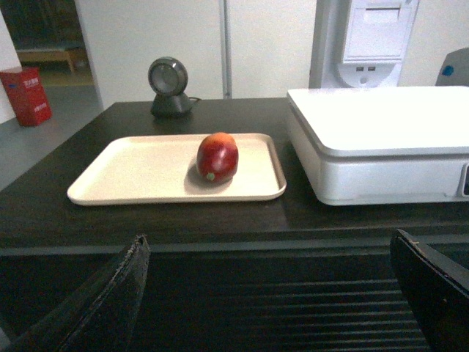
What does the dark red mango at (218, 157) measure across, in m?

Roughly 0.060 metres

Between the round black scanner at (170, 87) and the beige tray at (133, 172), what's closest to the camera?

The beige tray

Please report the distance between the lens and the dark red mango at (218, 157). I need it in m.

Roughly 0.408 metres

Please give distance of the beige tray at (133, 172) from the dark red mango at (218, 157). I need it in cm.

Roughly 15.7 centimetres

